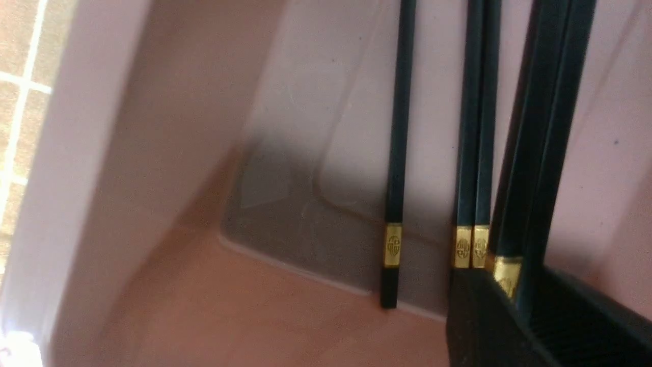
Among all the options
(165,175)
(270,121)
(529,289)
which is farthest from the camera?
(270,121)

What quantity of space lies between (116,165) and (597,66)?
0.642 ft

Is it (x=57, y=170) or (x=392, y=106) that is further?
(x=392, y=106)

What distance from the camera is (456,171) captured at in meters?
0.206

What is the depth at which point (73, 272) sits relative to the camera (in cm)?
11.6

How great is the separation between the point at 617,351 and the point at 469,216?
12.2 cm

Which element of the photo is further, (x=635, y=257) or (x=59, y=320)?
(x=635, y=257)

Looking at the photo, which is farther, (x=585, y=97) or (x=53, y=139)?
(x=585, y=97)

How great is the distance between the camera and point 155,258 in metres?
0.158

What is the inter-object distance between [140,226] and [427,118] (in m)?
0.125

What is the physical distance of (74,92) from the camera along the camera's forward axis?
0.108 metres

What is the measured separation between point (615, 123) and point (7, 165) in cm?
26.3

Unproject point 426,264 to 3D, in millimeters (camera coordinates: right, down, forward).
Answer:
(45, 35, 211)

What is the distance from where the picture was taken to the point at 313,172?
203 millimetres

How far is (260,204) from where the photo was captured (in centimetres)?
20.3

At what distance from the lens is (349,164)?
0.203 meters

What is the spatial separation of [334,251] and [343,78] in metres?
0.077

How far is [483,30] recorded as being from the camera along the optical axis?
194 millimetres

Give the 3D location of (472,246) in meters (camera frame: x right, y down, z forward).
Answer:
(0.065, 0.026, 0.206)

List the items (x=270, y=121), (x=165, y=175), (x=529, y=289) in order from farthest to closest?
(x=270, y=121) > (x=165, y=175) > (x=529, y=289)

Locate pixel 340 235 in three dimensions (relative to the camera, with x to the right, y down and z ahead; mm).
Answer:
(5, 21, 207)

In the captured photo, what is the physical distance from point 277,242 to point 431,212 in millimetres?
71

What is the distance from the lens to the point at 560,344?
0.097m
